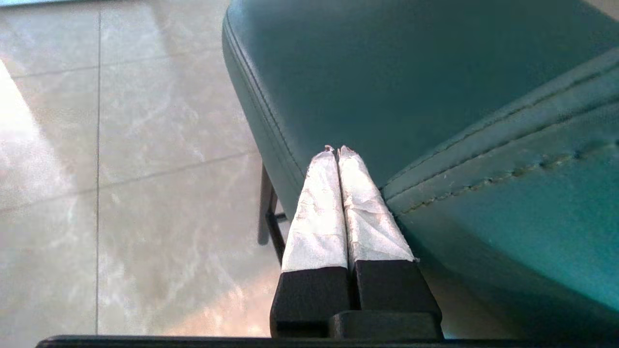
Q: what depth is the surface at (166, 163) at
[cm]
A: About 90.5 cm.
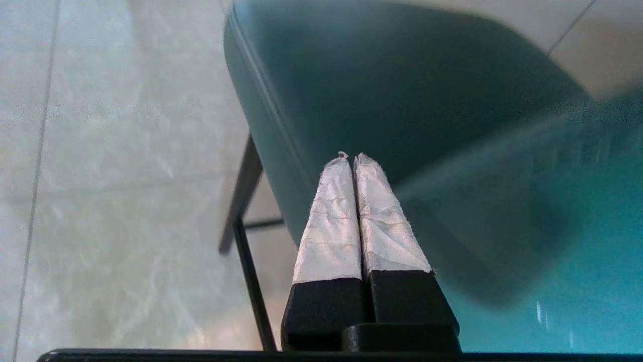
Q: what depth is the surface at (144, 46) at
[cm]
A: About 120.2 cm.
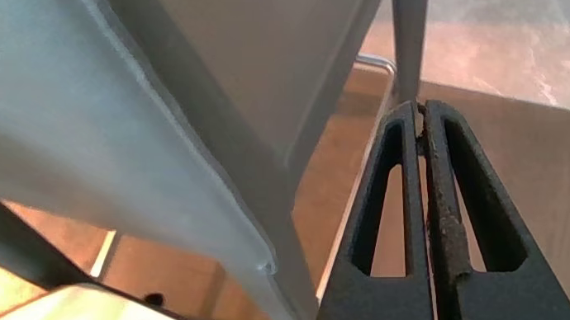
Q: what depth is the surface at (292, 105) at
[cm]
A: About 30.8 cm.
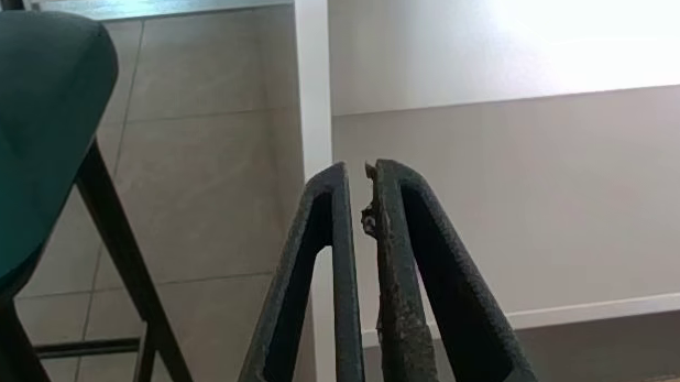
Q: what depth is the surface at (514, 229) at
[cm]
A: About 63.5 cm.
